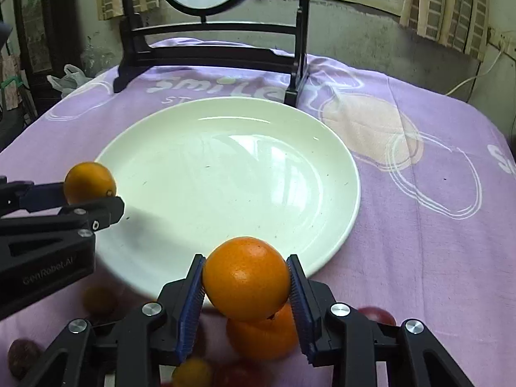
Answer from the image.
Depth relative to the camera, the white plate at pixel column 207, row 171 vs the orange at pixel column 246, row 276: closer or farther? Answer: Farther.
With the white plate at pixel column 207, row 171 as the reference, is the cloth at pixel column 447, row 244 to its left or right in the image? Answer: Right.
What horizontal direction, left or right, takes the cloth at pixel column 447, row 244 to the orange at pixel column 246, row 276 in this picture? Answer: Left.
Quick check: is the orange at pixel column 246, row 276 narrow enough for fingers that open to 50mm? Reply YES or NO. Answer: YES.
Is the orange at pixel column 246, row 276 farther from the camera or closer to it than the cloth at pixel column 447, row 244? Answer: Closer.
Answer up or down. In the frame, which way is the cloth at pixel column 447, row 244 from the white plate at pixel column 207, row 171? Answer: Down.
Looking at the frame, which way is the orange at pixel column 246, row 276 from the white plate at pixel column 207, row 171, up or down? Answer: Down.
